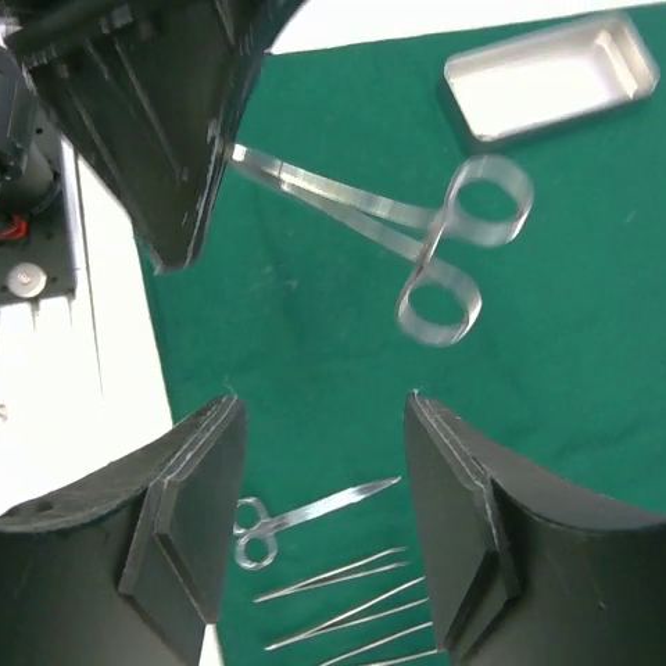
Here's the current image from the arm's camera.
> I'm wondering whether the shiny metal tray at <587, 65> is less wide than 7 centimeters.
no
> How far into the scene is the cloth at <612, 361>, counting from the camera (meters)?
0.481
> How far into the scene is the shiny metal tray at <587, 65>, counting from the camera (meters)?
0.552
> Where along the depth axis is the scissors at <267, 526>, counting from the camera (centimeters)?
42.2
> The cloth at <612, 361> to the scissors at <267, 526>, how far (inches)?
13.0
